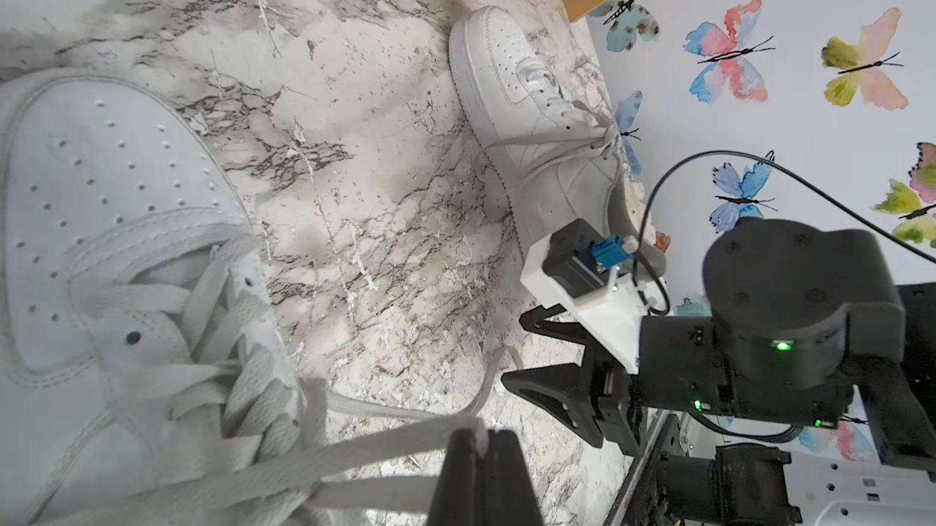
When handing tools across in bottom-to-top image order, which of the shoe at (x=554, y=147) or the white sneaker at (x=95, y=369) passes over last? the shoe
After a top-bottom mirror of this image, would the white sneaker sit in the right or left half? left
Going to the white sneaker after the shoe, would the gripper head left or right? left
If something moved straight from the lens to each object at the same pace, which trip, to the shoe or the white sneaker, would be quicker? the white sneaker
